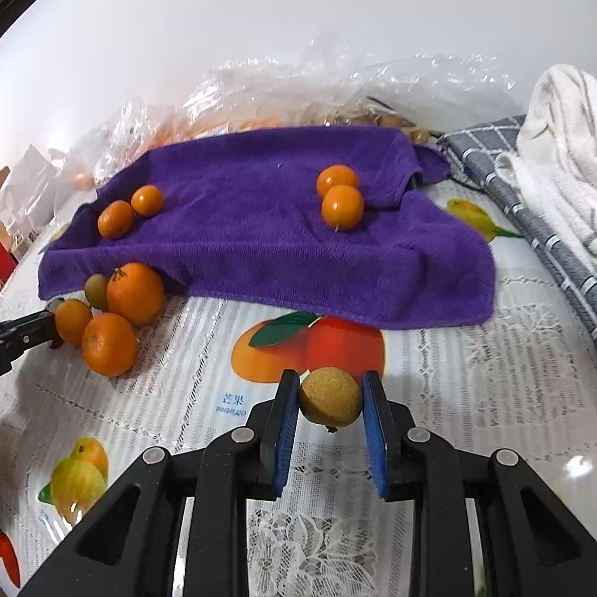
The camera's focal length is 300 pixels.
nearer item, the pale yellow-green fruit at <330, 396> vs the purple towel: pale yellow-green fruit
the smaller orange fruit at <344, 202> width (centimeters): 2.9
camera range to the smaller orange fruit at <344, 202> (centimeters): 19.1
